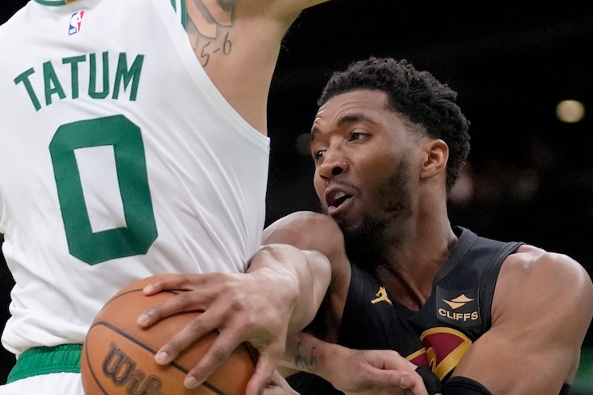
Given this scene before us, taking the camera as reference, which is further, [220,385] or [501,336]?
[501,336]

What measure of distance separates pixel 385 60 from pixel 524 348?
1.48 m

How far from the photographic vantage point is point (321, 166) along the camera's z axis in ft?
14.0

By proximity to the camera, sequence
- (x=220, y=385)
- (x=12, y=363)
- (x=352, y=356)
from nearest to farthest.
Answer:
1. (x=220, y=385)
2. (x=352, y=356)
3. (x=12, y=363)

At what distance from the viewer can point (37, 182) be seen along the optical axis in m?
3.01

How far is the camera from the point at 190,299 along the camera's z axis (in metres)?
2.64

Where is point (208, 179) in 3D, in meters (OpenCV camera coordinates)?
(-0.22, -0.05, 2.96)

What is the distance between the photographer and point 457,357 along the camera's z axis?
12.9 feet

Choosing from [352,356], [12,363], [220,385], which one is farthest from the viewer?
[12,363]

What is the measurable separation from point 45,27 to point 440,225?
184 cm

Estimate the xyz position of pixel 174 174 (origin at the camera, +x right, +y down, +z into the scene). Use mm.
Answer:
(-304, -57, 2921)

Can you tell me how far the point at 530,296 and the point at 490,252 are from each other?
1.02 feet

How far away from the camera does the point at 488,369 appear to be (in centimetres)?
371

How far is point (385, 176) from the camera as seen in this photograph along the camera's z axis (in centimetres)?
426

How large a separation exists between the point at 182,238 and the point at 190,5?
60 cm

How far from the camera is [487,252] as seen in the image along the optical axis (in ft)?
13.9

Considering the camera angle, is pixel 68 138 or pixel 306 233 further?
pixel 306 233

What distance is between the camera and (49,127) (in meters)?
3.00

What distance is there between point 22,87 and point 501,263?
1852mm

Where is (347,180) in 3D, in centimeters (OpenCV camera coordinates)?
(18, -6, 422)

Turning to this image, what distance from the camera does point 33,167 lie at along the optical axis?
9.90ft

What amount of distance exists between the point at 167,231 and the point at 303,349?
1.08 meters

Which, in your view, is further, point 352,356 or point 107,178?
point 352,356
